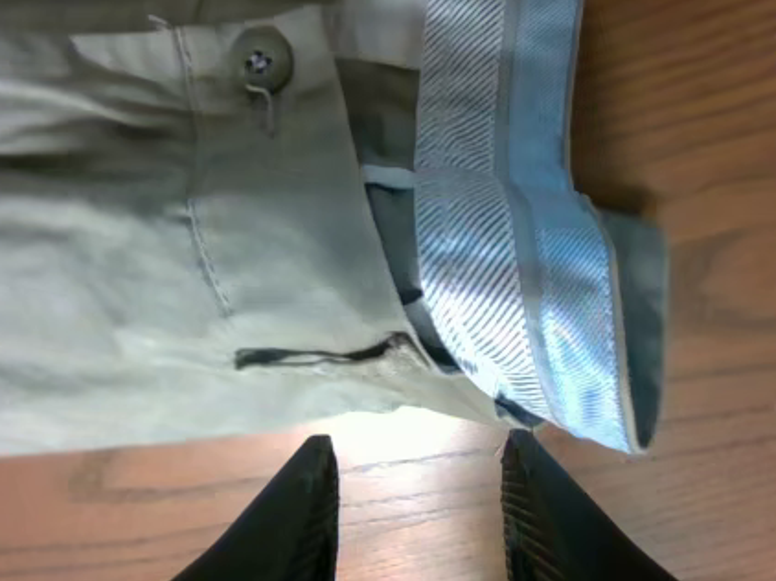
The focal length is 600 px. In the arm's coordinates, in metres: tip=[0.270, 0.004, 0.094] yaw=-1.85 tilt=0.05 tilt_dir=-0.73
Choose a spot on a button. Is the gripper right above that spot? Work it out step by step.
Button: at (263, 56)
Going straight down, the gripper lands at: (410, 273)
Offset right in the image: about -0.041 m
Offset up in the image: about 0.059 m
Image right, in the arm's axes = (cos(yaw), sin(yaw)) = (cos(-1.85), sin(-1.85)) = (-0.276, -0.961)
Image up, in the arm's axes = (-sin(yaw), cos(yaw)) = (0.961, -0.276)
Move = offset right * image right + offset up * image up = -0.041 * (-0.276, -0.961) + 0.059 * (0.961, -0.276) = (0.068, 0.023) m
New position = tip + move = (0.270, 0.004) + (0.068, 0.023) = (0.338, 0.027) m
Distance to move = sqrt(0.068^2 + 0.023^2) = 0.072 m
Lined up (within 0.02 m)? 0.072 >= 0.02, so no
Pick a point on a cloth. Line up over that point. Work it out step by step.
Cloth: at (113, 254)
Going straight down, the gripper lands at: (410, 273)
Offset right in the image: about -0.090 m
Offset up in the image: about 0.002 m
Image right, in the arm's axes = (cos(yaw), sin(yaw)) = (cos(-1.85), sin(-1.85)) = (-0.276, -0.961)
Image up, in the arm's axes = (-sin(yaw), cos(yaw)) = (0.961, -0.276)
Move = offset right * image right + offset up * image up = -0.090 * (-0.276, -0.961) + 0.002 * (0.961, -0.276) = (0.027, 0.086) m
New position = tip + move = (0.270, 0.004) + (0.027, 0.086) = (0.297, 0.090) m
Distance to move = sqrt(0.027^2 + 0.086^2) = 0.090 m
Lined up before moving (within 0.02 m)? 0.090 >= 0.02, so no
